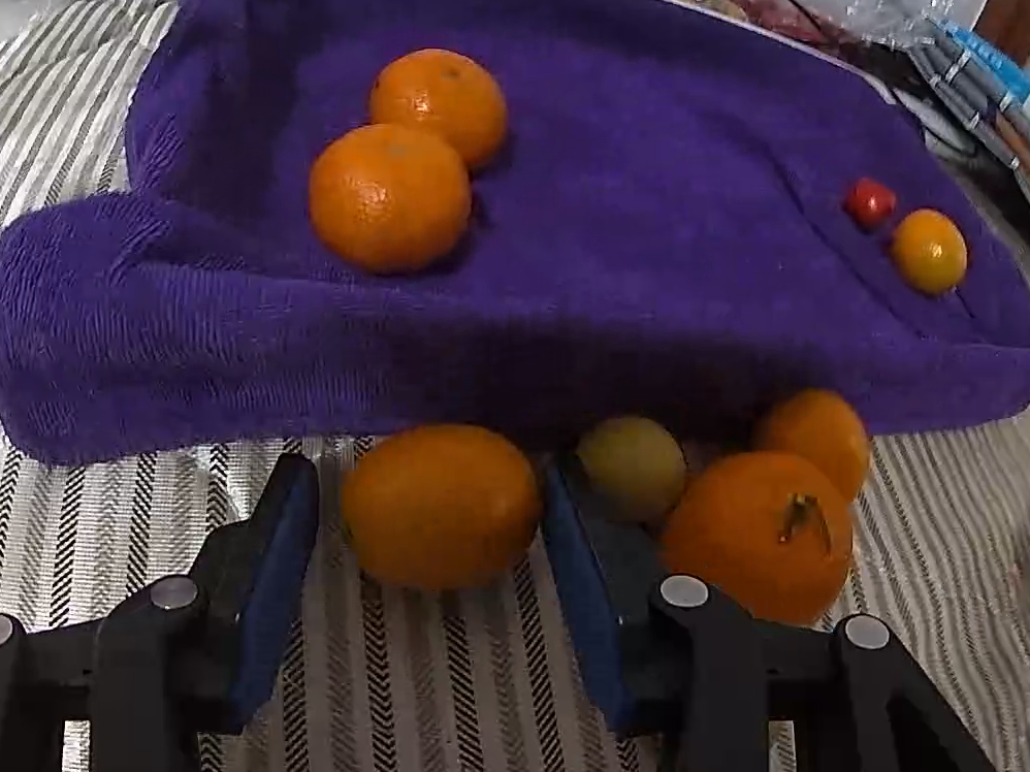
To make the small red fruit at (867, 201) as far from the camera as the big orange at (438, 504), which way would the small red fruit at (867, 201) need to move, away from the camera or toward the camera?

toward the camera

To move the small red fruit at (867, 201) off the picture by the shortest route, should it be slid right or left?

right

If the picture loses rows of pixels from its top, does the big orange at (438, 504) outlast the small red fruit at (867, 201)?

yes

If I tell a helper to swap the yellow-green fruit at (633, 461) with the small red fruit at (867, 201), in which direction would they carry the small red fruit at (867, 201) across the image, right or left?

left

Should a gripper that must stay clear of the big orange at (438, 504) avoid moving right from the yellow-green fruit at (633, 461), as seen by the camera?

no

